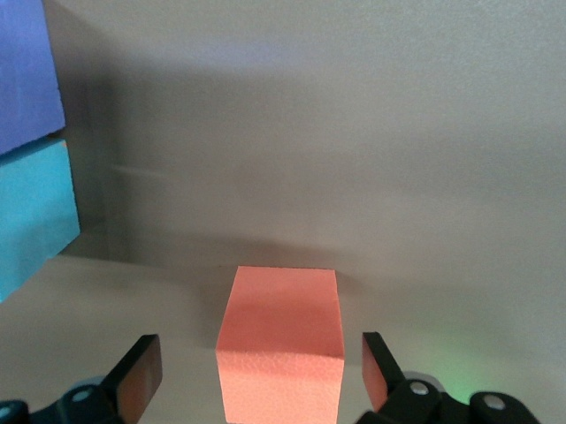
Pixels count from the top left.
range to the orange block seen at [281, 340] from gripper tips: 1.3 cm
